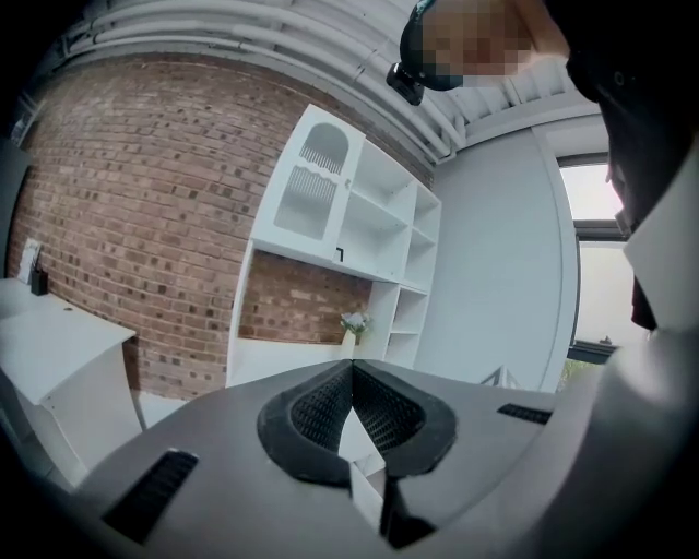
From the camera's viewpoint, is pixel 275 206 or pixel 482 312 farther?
pixel 482 312

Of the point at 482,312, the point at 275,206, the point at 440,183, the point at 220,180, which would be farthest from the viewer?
the point at 440,183

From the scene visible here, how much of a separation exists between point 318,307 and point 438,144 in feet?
5.241

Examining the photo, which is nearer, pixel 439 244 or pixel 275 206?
pixel 275 206

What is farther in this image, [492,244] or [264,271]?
[492,244]

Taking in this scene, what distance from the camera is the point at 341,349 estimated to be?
863 mm

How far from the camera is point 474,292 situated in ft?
3.374

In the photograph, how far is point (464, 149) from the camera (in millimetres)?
1192

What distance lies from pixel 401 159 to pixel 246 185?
1.252 meters

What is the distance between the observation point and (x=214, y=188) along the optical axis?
607 mm

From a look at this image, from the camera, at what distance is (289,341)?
843mm

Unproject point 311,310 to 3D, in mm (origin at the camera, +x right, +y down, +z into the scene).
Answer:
(-214, 187, 905)

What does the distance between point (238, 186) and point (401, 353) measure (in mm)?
1364

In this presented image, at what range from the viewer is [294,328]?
33.69 inches

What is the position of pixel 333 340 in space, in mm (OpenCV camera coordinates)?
(-100, 391, 985)

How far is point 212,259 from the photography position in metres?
0.637

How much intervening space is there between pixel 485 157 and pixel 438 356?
69.76 inches

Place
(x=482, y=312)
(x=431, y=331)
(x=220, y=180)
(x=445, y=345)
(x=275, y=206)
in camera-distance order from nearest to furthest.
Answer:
(x=275, y=206) → (x=220, y=180) → (x=482, y=312) → (x=445, y=345) → (x=431, y=331)

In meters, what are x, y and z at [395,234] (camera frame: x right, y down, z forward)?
(0.266, -0.250, 0.914)

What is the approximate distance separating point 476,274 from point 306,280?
1178 mm

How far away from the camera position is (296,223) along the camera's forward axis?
53.5 cm

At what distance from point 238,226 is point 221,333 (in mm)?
531

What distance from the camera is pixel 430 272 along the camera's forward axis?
3.244 feet
